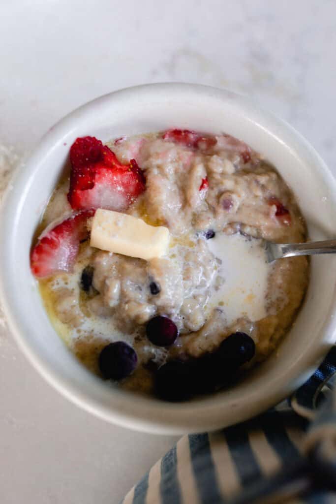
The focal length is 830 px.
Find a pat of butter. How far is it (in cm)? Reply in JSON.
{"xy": [128, 235], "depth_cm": 29.5}
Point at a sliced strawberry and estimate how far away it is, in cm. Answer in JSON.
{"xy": [102, 177], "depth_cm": 30.3}
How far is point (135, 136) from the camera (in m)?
0.324
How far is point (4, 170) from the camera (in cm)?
33.7
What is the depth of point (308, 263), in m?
0.313
